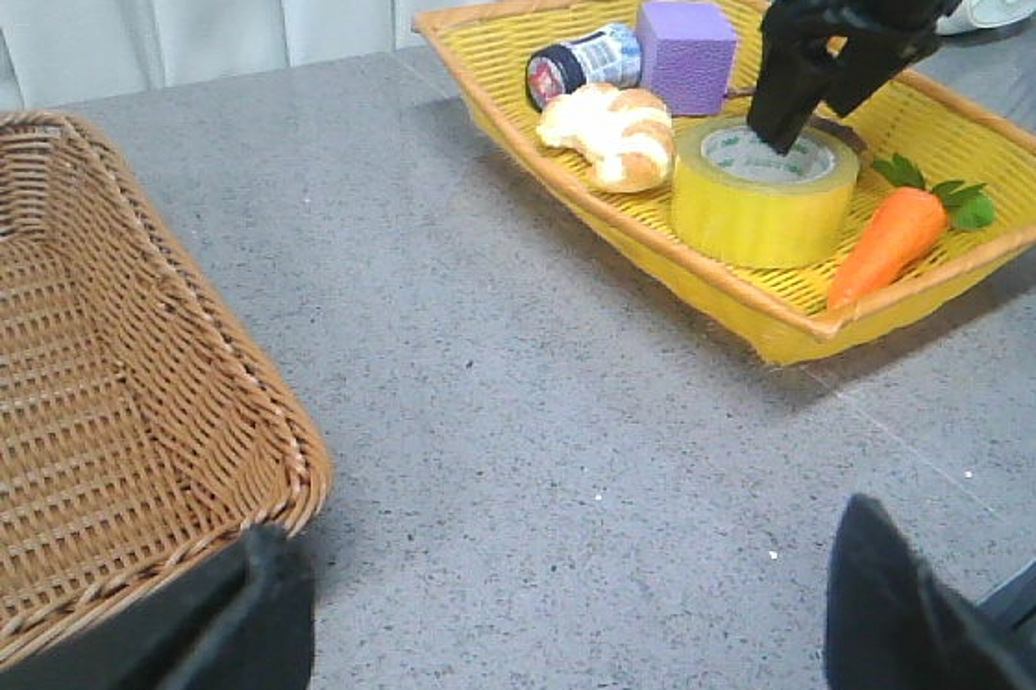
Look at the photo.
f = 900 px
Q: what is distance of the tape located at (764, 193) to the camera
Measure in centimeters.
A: 51 centimeters.
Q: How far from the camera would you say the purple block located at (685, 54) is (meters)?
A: 0.65 meters.
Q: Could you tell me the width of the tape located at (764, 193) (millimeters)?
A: 103 millimeters.
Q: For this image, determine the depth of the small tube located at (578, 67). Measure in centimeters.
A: 64 centimeters.
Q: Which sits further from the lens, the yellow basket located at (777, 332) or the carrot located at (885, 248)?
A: The carrot.
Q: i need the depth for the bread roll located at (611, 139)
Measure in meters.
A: 0.58 meters.
